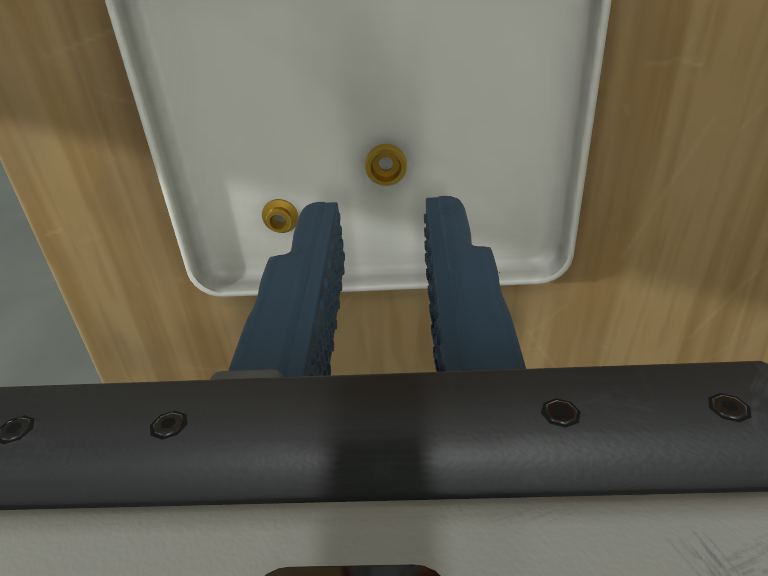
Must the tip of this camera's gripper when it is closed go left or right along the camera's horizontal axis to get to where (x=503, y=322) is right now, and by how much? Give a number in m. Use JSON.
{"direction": "right", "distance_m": 0.023}

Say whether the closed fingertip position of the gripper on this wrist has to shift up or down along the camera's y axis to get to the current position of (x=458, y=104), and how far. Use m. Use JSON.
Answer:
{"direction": "up", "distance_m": 0.046}

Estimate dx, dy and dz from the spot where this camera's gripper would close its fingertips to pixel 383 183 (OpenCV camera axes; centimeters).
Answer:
(0.0, -2.1, 4.0)

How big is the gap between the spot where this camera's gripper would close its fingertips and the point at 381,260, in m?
0.064

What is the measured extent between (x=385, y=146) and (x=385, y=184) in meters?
0.014

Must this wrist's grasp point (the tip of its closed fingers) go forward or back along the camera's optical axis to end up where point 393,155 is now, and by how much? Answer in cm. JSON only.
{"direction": "forward", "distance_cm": 3.5}

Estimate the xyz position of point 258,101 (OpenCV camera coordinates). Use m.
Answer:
(-0.043, -0.064, 0.192)

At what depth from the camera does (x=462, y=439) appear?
0.068m

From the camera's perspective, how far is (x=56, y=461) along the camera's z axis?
0.069 meters

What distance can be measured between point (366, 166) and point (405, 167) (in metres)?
0.014

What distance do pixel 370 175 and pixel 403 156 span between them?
1.4 centimetres

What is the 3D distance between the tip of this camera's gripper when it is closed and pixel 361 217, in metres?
0.054

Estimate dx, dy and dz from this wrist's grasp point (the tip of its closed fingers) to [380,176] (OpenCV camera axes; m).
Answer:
(-0.001, -0.024, 0.041)

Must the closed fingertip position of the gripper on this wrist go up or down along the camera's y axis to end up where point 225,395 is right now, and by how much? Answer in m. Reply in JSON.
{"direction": "down", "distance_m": 0.032}

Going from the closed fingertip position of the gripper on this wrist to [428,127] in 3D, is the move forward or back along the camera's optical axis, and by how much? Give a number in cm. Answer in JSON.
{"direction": "forward", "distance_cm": 3.3}

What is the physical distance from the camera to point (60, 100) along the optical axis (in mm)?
197

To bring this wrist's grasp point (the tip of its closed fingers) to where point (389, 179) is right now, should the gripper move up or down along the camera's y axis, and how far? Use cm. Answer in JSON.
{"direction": "up", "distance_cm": 2.2}

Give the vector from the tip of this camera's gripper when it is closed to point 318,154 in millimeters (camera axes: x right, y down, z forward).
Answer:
(-24, -31, 39)

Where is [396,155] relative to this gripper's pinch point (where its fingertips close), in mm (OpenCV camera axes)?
(5, -30, 34)

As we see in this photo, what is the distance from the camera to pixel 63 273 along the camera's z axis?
0.778 ft
